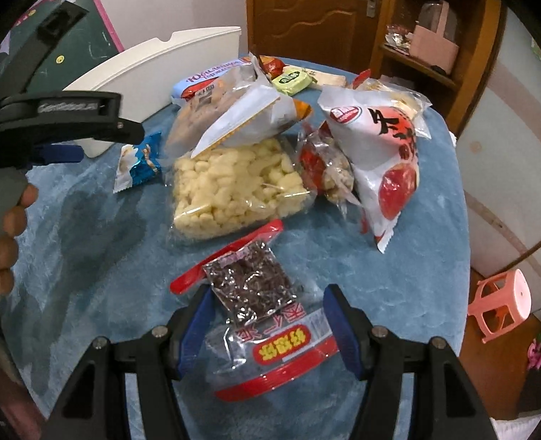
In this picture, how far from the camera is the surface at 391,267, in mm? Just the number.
134
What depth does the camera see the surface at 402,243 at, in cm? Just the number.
14.4
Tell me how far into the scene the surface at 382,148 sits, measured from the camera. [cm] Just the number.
11.5
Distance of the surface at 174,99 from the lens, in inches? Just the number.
9.0
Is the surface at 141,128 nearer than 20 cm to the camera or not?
Yes
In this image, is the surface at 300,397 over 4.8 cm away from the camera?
Yes
